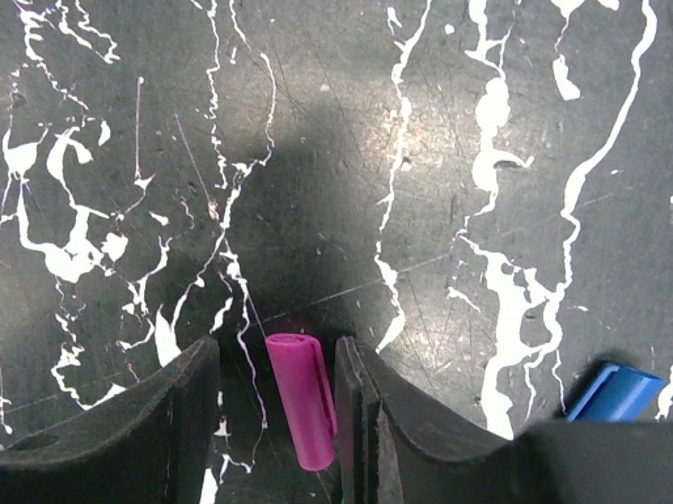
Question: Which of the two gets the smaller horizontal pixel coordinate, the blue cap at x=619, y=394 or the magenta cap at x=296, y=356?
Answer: the magenta cap

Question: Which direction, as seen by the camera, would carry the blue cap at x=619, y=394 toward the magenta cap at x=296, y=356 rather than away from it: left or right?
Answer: left

